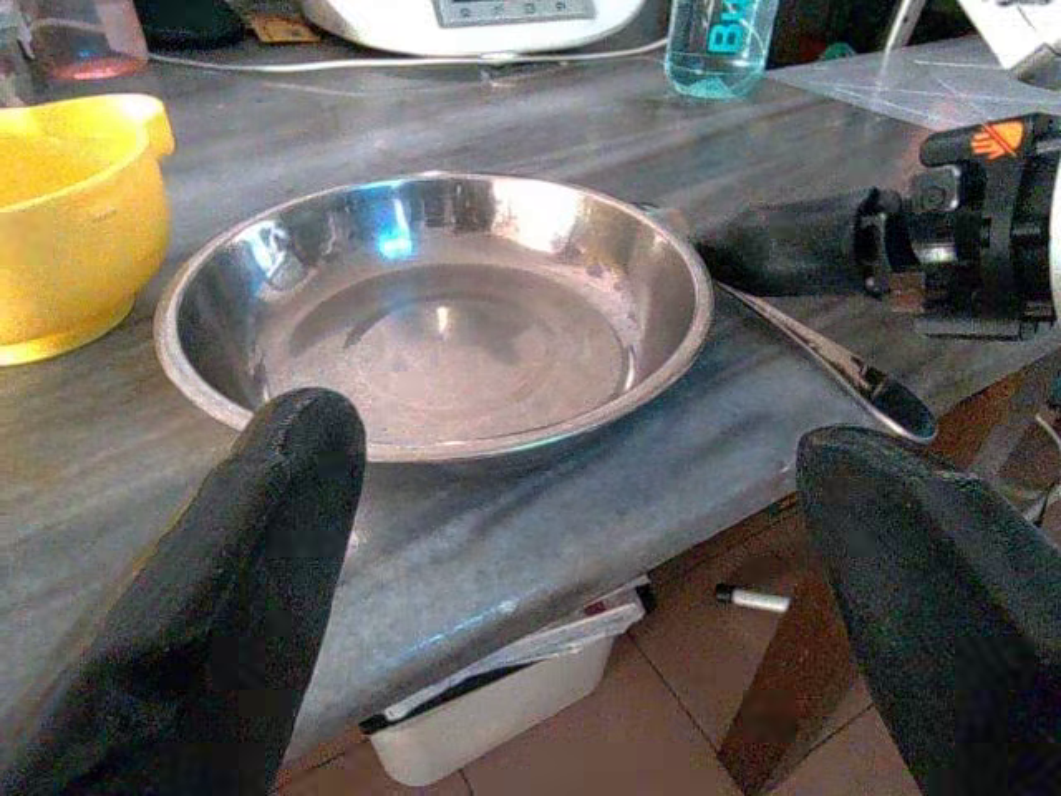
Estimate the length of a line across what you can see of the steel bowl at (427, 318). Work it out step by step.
True span ≈ 15.1 cm
Edges: (156, 318), (710, 318)
Span in the image = 710 - 156 = 554 px
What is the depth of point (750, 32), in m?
0.44
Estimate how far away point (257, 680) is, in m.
0.07
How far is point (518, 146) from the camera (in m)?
0.38
